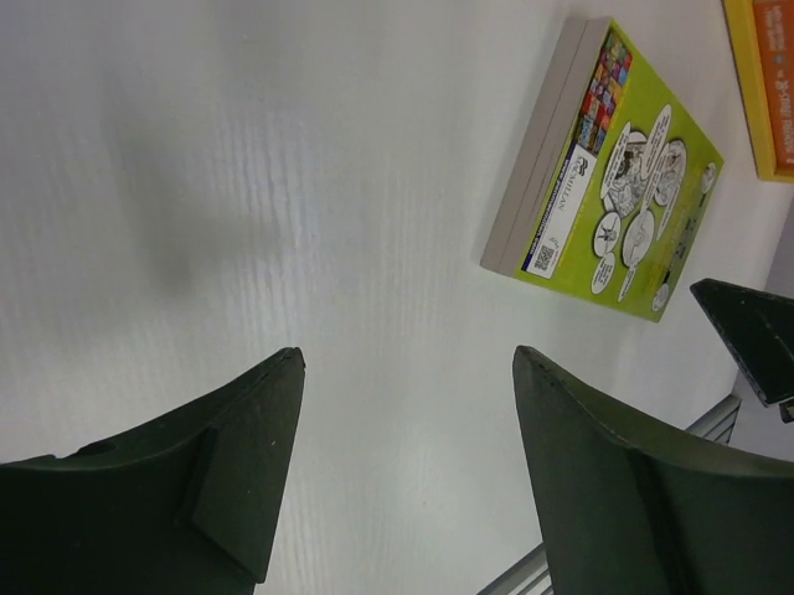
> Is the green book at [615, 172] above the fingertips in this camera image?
Yes.
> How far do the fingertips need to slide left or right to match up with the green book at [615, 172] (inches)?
Right: 4.5 inches.
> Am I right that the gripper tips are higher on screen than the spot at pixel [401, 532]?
Yes.
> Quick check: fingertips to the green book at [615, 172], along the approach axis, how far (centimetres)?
14.4 centimetres.
